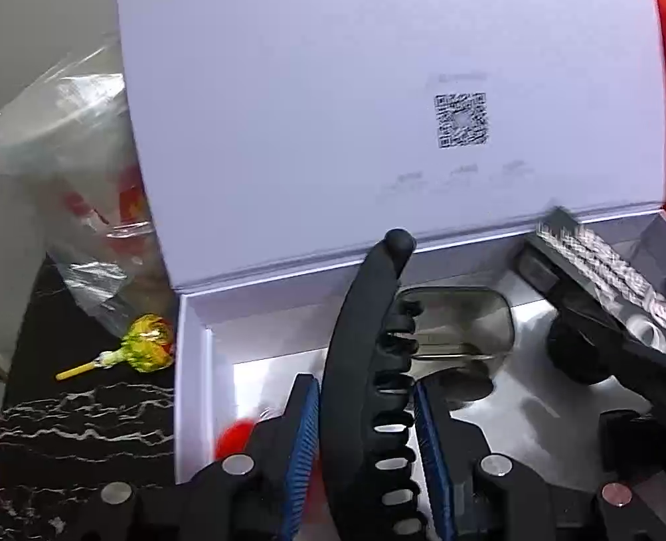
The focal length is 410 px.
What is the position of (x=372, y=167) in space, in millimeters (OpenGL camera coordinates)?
(13, 35, -135)

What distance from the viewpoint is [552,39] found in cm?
12.0

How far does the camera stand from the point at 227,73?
4.70 inches

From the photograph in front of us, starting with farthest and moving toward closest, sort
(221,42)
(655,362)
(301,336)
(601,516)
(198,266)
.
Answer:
(301,336), (198,266), (221,42), (655,362), (601,516)

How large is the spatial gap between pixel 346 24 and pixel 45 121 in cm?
11.1

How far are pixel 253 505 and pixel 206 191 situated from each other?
0.100 metres

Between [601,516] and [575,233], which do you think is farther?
[575,233]

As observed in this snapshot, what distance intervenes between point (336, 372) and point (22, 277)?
20.05 inches

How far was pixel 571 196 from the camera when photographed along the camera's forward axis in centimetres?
14.4

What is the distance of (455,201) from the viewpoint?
142mm

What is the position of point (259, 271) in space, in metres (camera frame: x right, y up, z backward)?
(-0.026, 0.000, -0.146)

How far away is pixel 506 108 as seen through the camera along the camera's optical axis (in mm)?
130

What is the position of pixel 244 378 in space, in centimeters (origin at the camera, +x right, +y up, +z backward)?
(-4.1, -4.9, -18.0)

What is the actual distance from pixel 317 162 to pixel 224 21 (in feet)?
0.193

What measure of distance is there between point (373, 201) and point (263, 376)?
0.311ft

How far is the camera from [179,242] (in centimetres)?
13.9

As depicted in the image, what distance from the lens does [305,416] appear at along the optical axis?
9.9 centimetres

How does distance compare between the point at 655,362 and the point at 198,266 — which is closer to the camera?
the point at 655,362

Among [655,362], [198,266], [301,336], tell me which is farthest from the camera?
[301,336]

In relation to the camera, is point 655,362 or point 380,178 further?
point 380,178

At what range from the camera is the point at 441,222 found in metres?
0.144

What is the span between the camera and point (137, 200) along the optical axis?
0.478ft

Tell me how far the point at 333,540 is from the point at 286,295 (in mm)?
98
